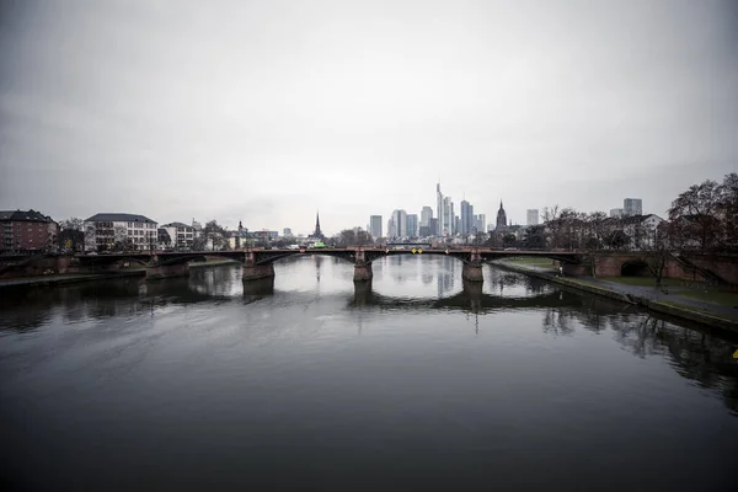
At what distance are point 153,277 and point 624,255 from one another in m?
83.4

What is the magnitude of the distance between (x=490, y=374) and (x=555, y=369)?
426cm

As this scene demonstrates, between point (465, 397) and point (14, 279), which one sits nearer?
point (465, 397)

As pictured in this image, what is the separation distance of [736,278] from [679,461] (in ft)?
139

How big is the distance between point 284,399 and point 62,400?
36.7 ft

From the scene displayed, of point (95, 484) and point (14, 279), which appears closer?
point (95, 484)

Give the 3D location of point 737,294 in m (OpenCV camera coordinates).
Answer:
(37.92, 5.00, 35.34)

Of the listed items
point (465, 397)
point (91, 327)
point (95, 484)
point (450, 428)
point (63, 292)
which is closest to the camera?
point (95, 484)

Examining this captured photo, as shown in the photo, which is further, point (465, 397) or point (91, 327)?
point (91, 327)

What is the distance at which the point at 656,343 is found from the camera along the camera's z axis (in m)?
25.2

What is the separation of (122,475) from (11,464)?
4436 mm

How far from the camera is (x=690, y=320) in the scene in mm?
28672

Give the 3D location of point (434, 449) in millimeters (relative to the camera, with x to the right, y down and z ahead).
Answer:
(2419, 7485, 12625)

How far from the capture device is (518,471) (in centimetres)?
1147

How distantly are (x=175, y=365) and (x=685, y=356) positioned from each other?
1298 inches

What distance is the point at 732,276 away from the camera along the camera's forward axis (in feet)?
133

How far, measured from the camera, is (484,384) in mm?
18328

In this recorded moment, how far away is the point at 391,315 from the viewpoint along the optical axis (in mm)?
36219

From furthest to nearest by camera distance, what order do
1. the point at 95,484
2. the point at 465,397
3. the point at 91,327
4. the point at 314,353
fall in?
1. the point at 91,327
2. the point at 314,353
3. the point at 465,397
4. the point at 95,484

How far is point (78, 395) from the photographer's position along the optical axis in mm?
17578

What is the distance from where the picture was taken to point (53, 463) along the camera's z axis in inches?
479

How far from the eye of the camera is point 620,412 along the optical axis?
15336 mm

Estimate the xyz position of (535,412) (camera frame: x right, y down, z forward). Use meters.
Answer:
(7.44, 7.44, 15.32)
